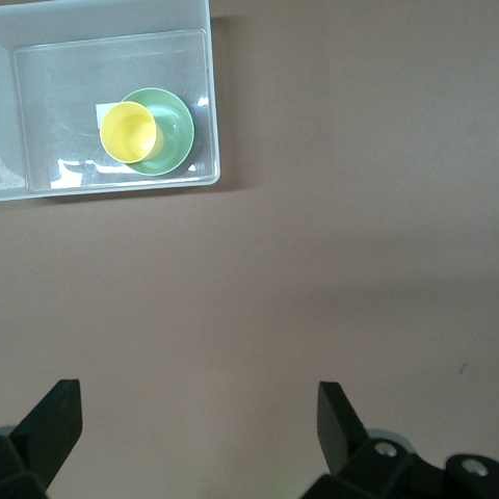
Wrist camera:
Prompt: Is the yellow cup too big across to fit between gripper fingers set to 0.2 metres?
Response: no

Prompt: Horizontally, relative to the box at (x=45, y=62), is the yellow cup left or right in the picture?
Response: right

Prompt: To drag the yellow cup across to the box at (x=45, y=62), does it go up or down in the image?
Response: up

